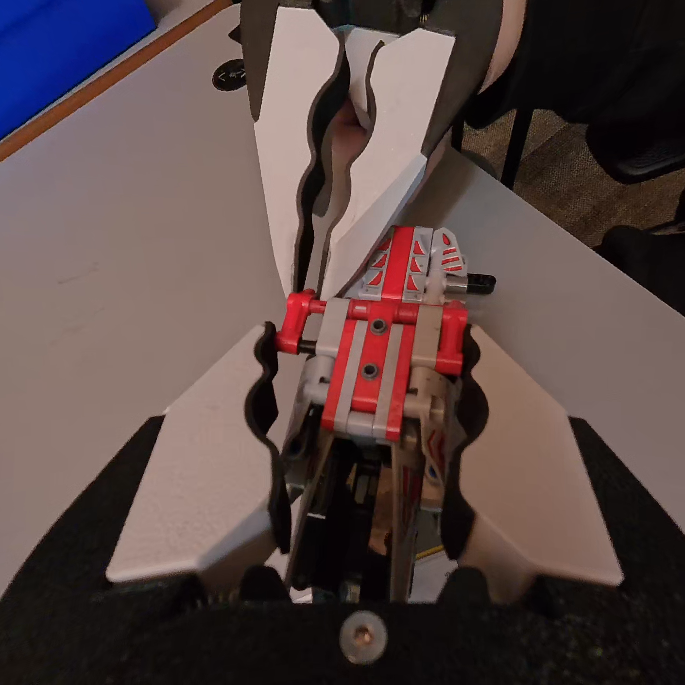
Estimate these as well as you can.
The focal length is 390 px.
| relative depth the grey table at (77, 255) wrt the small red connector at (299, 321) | 0.159 m |
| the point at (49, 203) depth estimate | 0.322 m |
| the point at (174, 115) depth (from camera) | 0.334 m |
